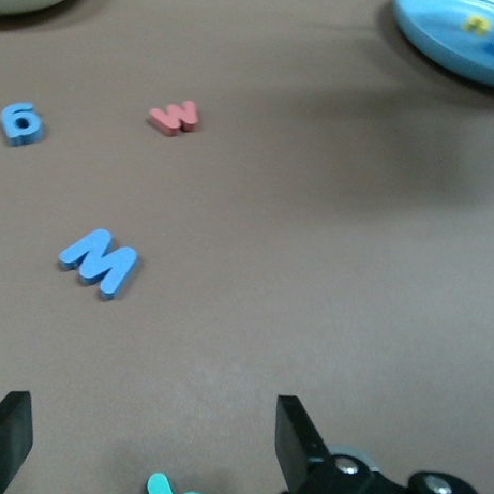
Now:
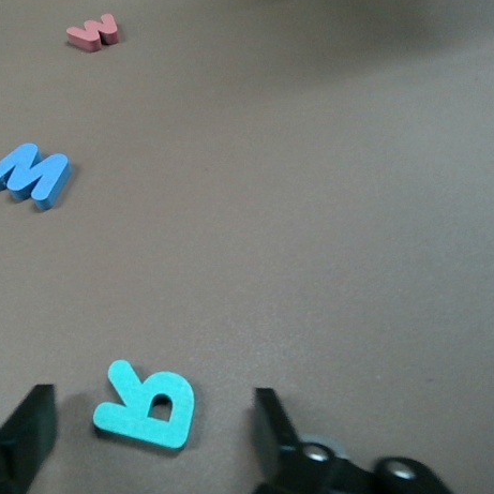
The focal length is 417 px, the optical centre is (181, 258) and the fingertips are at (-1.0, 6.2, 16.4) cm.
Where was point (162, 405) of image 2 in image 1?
out of view
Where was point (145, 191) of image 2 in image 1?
[199, 298]
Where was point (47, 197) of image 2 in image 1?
[114, 292]
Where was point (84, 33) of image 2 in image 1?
[166, 118]
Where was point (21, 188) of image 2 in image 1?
[92, 276]
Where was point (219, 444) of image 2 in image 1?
out of view
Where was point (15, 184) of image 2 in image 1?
[86, 271]
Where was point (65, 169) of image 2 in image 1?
[133, 265]
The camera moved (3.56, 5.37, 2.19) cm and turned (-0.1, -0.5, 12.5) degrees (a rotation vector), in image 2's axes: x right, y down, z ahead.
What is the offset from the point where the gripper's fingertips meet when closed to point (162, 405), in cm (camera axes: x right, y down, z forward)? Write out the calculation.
Match in image 1: out of view, so can't triangulate
Depth by eye: about 15.4 cm
Right of the camera = (x - centre x) * depth / focal length = (162 - 181) * 15.4 / 417 = -0.7 cm
Down from the camera = (y - centre y) * depth / focal length = (405 - 258) * 15.4 / 417 = 5.4 cm
From the fingertips = (right, down, depth) - fingertips = (-0.7, 5.4, 15.4) - (-1.0, 6.2, 16.4) = (0.3, -0.8, -1.0) cm
Would the fingertips close on that exact spot? yes
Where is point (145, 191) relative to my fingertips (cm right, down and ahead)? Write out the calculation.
Match in image 1: (199, 298)
Lens distortion: small
Without the rotation = (199, 298) rotated by (0.1, 0.5, -12.5) degrees = (211, 292)
Disparity in y = 292 - 191 = 101 px
Pixels from centre = 292 - 258 = 34 px
Depth = (focal length * move down - pixels from centre * move ahead) / disparity = (417 * 5.37 - 34 * 2.19) / 101 = (2239.29 - 74.46) / 101 = 2164.83 / 101 = 21.4 cm
Right of the camera = (x - centre x) * depth / focal length = (145 - 181) * 21.4 / 417 = -1.8 cm
Down from the camera = (y - centre y) * depth / focal length = (191 - 258) * 21.4 / 417 = -3.4 cm
From the fingertips = (right, down, depth) - fingertips = (-1.8, -3.4, 21.4) - (-1.0, 6.2, 16.4) = (-0.8, -9.6, 5.0) cm
Would the fingertips close on that exact spot? no
